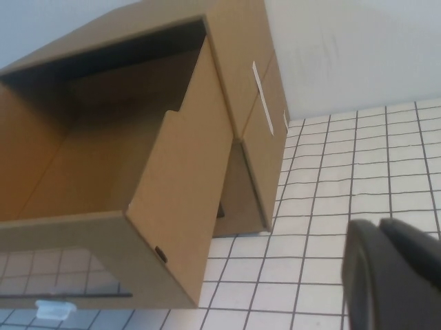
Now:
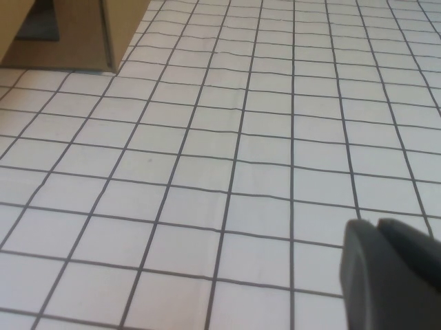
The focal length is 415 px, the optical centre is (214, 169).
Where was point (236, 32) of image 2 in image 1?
[367, 169]
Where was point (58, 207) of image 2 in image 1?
out of view
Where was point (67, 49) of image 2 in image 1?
[231, 221]
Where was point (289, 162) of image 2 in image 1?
out of view
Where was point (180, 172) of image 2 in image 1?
out of view
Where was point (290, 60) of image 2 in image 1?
[428, 192]
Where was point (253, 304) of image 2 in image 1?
out of view
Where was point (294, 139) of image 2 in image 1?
out of view
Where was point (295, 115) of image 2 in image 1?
out of view
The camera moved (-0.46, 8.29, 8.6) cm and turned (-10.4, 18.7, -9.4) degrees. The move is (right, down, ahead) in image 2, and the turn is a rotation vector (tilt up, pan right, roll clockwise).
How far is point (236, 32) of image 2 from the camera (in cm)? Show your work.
Same point in image 1: (367, 169)
Lens distortion: small
Without the rotation = (367, 169) rotated by (10.4, -18.7, 9.4) degrees = (230, 108)
Disparity in y = 108 - 32 = 76 px
Pixels from centre = 108 - 169 = -61 px
Depth = (focal length · move down - pixels from centre · move ahead) / disparity = (415 · 8.29 - (-61) · 8.6) / 76 = (3440.35 - (-524.6)) / 76 = 3964.95 / 76 = 52.2 cm
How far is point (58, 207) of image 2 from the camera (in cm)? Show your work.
Same point in image 1: out of view, so can't triangulate
Depth by eye ≈ 30.2 cm
